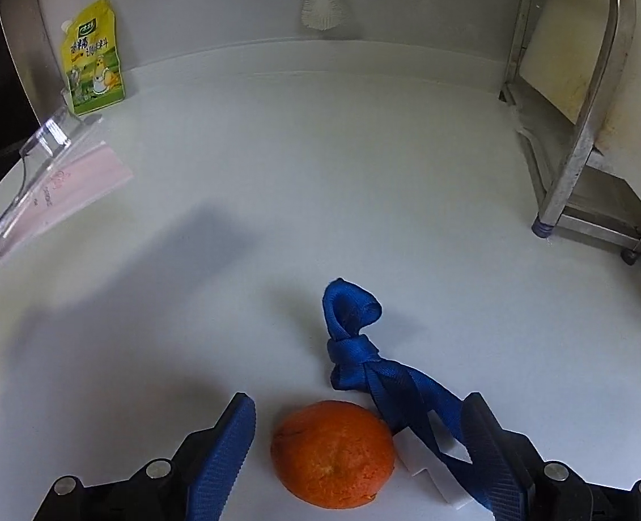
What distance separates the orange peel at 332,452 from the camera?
9.5 centimetres.
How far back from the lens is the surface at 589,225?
15.8 centimetres.
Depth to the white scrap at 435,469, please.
10.2 centimetres.
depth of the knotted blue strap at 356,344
12.6 centimetres.
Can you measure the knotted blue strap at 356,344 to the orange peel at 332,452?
4.3 centimetres.
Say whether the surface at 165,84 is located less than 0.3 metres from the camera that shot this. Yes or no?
No.
